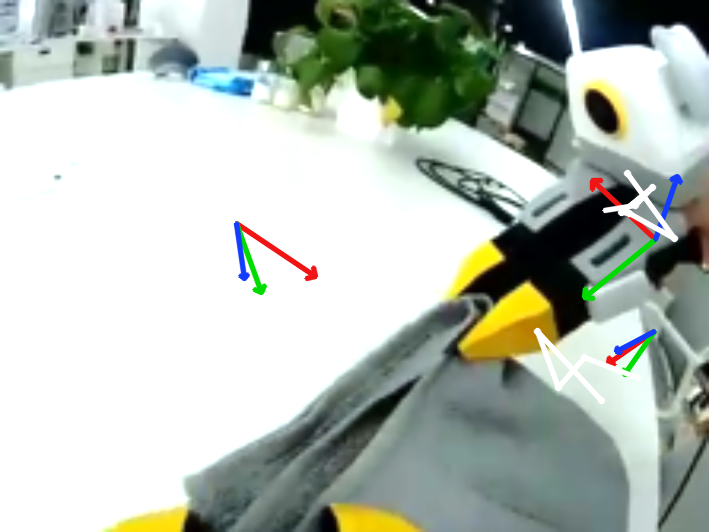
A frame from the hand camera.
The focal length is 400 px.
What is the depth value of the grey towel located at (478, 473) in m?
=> 0.157 meters
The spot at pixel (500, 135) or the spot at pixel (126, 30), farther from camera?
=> the spot at pixel (500, 135)
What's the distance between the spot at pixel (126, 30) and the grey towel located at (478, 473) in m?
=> 3.252 meters
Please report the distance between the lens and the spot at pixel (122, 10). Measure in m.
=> 2.221 meters
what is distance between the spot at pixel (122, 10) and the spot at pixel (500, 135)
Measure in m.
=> 5.560 meters
